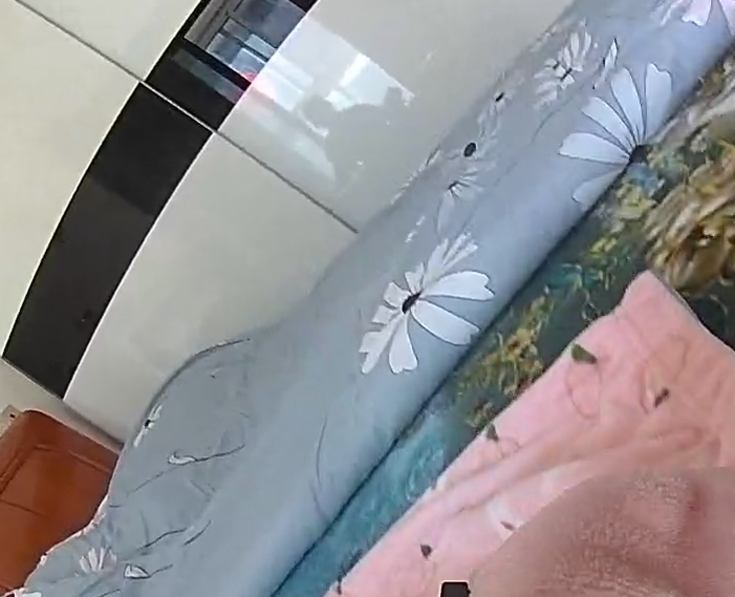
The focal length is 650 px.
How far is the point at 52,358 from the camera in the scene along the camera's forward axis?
6.890ft

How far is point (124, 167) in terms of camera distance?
6.244 ft

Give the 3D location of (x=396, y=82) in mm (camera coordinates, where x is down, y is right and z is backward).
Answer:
(-641, 67, -1829)

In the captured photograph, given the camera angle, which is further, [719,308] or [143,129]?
[143,129]

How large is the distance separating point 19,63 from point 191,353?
3.814ft

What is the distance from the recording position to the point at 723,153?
0.44 metres

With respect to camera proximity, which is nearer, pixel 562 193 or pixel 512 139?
pixel 562 193

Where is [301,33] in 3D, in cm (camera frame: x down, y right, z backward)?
(-79.0, -21.6, -179.2)

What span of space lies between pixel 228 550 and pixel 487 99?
1119 mm

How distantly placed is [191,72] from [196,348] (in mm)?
876

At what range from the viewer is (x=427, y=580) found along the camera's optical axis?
39.0 cm

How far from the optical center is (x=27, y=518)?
146.8 cm

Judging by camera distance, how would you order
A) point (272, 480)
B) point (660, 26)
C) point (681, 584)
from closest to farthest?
point (681, 584) → point (660, 26) → point (272, 480)

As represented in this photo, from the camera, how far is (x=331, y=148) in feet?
6.20

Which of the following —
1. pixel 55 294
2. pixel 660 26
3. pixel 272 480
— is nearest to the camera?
pixel 660 26

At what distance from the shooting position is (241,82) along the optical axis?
1.84 m

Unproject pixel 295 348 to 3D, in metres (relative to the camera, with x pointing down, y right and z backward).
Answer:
(0.101, -0.149, -1.320)

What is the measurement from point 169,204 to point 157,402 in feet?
2.06

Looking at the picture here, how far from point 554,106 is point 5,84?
1.86 meters

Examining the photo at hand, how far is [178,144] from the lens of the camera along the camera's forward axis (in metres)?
1.89

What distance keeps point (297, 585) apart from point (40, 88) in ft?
6.02

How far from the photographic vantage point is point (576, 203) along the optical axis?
1.909ft

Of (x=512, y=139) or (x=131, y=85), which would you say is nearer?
(x=512, y=139)
